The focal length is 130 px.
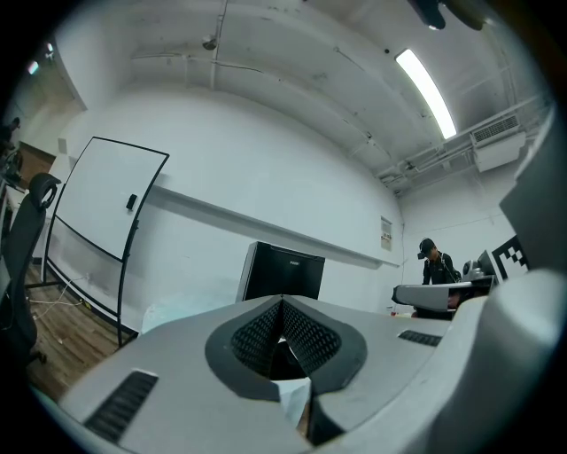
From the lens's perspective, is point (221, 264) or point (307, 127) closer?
point (221, 264)

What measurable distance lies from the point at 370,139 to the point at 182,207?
233.4 centimetres

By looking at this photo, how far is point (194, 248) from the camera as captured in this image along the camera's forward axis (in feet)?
3.34

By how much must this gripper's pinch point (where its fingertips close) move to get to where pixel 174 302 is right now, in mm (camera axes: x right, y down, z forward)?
(-639, 381, 479)

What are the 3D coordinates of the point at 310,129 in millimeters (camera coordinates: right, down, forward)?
(398, -1412, 1618)

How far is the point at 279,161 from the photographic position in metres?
1.32

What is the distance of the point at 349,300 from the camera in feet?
5.03

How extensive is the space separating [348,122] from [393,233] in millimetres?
1968

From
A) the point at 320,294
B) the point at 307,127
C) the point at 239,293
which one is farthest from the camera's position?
the point at 307,127

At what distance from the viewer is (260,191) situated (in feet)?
3.88

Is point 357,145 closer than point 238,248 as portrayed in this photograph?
No

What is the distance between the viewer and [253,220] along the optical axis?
1171 mm

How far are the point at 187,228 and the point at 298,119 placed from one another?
1.91 m

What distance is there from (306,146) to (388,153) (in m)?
1.35

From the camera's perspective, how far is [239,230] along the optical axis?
1191 mm

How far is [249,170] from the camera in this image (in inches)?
46.30

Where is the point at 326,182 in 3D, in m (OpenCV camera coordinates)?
(0.531, -0.557, 1.518)

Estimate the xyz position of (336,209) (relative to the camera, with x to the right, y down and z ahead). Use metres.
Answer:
(0.632, -0.219, 1.498)

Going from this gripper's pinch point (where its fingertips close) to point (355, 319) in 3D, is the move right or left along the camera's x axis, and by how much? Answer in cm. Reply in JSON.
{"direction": "right", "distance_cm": 3.2}

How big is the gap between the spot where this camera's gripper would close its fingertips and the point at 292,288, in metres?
0.58

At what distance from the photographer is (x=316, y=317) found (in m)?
0.07

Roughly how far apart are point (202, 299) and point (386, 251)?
8.080ft

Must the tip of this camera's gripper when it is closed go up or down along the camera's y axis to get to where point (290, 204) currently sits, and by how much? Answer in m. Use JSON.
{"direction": "up", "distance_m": 0.285}

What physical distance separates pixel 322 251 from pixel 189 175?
1.54 meters

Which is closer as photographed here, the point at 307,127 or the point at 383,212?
the point at 307,127

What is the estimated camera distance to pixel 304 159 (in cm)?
145.3

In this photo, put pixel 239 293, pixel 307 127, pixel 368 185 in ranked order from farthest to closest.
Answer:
pixel 368 185 → pixel 307 127 → pixel 239 293
